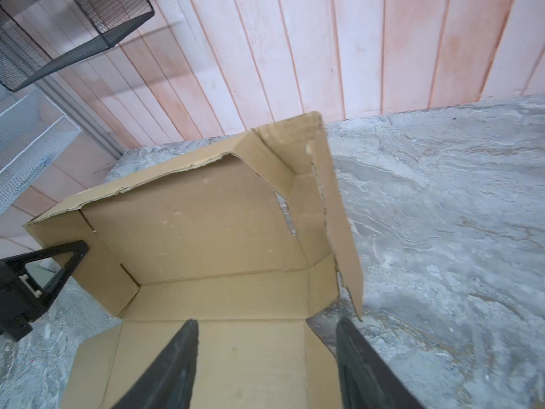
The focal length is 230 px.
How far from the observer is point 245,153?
15.8 centimetres

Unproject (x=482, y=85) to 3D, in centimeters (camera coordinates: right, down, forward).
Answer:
(31.7, -16.8, 35.2)

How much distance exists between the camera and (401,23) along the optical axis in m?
0.321

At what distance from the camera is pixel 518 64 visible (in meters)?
0.323

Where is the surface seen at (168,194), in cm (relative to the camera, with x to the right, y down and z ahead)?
(-11.6, -1.1, 24.9)

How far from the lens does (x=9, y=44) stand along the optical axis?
429 millimetres

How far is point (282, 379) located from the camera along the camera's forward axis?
0.743 feet

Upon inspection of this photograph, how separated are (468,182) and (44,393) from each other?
0.666m

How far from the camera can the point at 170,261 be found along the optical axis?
12.13 inches

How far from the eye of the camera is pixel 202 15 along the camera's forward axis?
0.378m

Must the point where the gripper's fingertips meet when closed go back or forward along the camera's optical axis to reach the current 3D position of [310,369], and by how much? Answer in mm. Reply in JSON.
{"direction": "forward", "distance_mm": 129}

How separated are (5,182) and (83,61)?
0.296 meters

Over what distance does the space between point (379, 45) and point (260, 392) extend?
1.480 feet

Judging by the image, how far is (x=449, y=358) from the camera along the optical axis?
219 millimetres

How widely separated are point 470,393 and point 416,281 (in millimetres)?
92

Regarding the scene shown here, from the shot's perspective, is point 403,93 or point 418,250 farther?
point 403,93

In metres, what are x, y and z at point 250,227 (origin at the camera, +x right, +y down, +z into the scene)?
(-0.025, 0.023, 0.251)

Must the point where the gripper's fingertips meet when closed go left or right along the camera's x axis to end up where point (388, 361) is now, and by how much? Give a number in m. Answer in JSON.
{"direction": "right", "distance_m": 0.118}

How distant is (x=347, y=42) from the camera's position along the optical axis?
355mm

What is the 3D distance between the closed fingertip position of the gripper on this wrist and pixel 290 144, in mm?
129

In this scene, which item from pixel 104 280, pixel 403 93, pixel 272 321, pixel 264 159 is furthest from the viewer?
pixel 403 93

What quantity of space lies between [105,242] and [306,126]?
0.313 meters

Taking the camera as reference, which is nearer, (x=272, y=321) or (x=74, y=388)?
(x=272, y=321)

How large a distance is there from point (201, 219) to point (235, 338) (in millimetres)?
132

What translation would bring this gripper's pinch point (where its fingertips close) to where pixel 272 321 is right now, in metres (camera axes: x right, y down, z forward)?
(0.003, 0.073, 0.160)

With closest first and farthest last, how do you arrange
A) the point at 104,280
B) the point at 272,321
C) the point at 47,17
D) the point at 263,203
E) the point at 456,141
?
the point at 263,203 → the point at 272,321 → the point at 104,280 → the point at 456,141 → the point at 47,17

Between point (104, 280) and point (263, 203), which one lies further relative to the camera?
point (104, 280)
